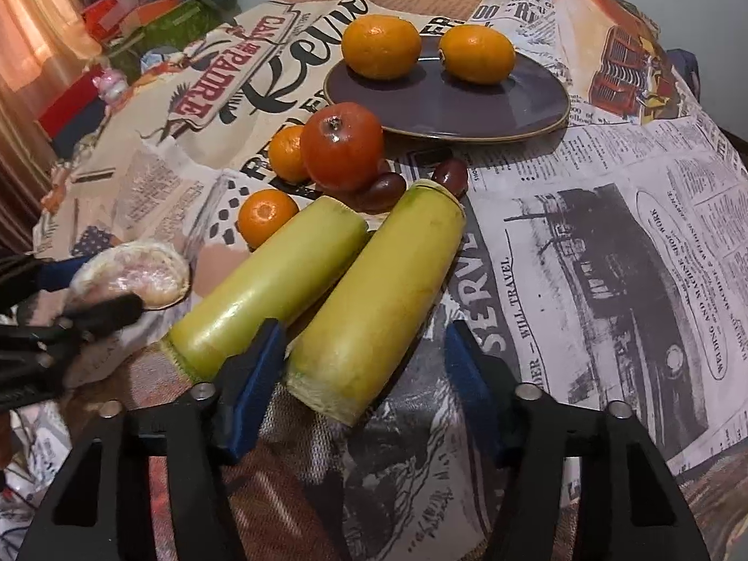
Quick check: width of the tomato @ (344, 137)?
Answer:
Roughly 4.4 centimeters.
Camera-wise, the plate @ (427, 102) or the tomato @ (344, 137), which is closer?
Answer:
Should be the tomato.
